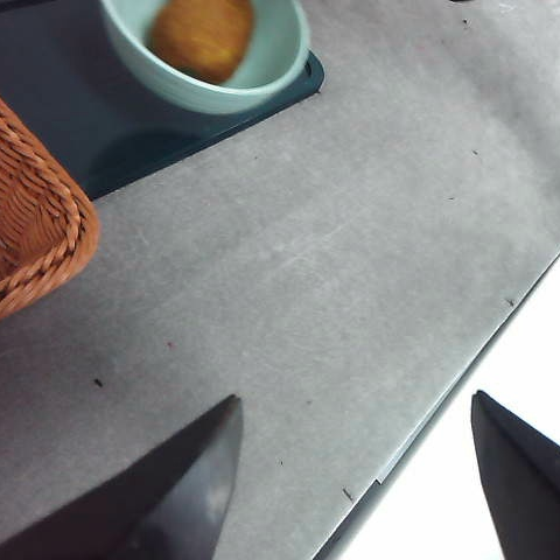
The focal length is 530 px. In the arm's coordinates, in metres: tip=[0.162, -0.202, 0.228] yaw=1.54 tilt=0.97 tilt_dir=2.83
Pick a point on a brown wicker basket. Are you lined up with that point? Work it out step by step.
Brown wicker basket: pixel (37, 226)
Spot straight below the gripper: (217, 526)
Error right in the picture ≈ -0.117 m
Error up in the picture ≈ 0.129 m
Picture right, in the arm's axes = (cos(yaw), sin(yaw)) = (cos(1.54), sin(1.54)) = (0.031, 1.000)
Picture up, in the arm's axes = (-sin(yaw), cos(yaw)) = (-1.000, 0.031)
Move = error right * picture right + error up * picture up = -0.117 * (0.031, 1.000) + 0.129 * (-1.000, 0.031) = (-0.133, -0.113) m
Goal = tip + move = (0.162, -0.202) + (-0.133, -0.113) = (0.029, -0.315) m
Length of the move = sqrt((-0.133)^2 + (-0.113)^2) = 0.175 m
Lined up (within 0.02 m)? 0.175 >= 0.02, so no
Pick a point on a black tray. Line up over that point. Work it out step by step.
Black tray: pixel (44, 53)
Spot straight below the gripper: (217, 526)
Error right in the picture ≈ -0.160 m
Error up in the picture ≈ 0.284 m
Picture right, in the arm's axes = (cos(yaw), sin(yaw)) = (cos(1.54), sin(1.54)) = (0.031, 1.000)
Picture up, in the arm's axes = (-sin(yaw), cos(yaw)) = (-1.000, 0.031)
Move = error right * picture right + error up * picture up = -0.160 * (0.031, 1.000) + 0.284 * (-1.000, 0.031) = (-0.289, -0.151) m
Goal = tip + move = (0.162, -0.202) + (-0.289, -0.151) = (-0.127, -0.353) m
Length of the move = sqrt((-0.289)^2 + (-0.151)^2) = 0.326 m
Already lined up (within 0.02 m)? 0.326 >= 0.02, so no
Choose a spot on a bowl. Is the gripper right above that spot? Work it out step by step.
Bowl: pixel (273, 63)
Spot straight below the gripper: (217, 526)
Error right in the picture ≈ -0.013 m (as if seen from straight overhead; perspective puts the point's pixel right of the landing spot)
Error up in the picture ≈ 0.287 m
Picture right, in the arm's axes = (cos(yaw), sin(yaw)) = (cos(1.54), sin(1.54)) = (0.031, 1.000)
Picture up, in the arm's axes = (-sin(yaw), cos(yaw)) = (-1.000, 0.031)
Move = error right * picture right + error up * picture up = -0.013 * (0.031, 1.000) + 0.287 * (-1.000, 0.031) = (-0.287, -0.004) m
Goal = tip + move = (0.162, -0.202) + (-0.287, -0.004) = (-0.125, -0.206) m
Length of the move = sqrt((-0.287)^2 + (-0.004)^2) = 0.287 m
Lined up (within 0.02 m)? 0.287 >= 0.02, so no
